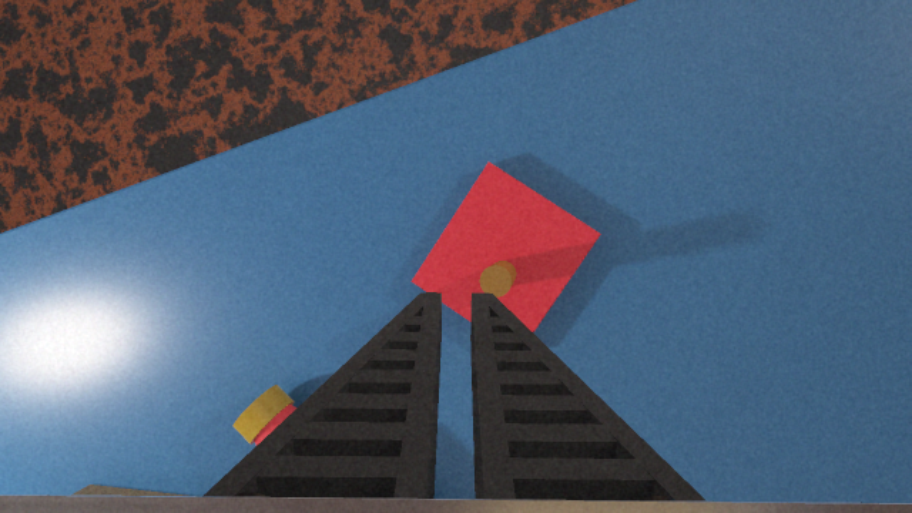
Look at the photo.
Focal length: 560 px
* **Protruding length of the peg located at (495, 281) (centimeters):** 5 cm
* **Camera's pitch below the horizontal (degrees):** 81°
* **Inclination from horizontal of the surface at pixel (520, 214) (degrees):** 0°
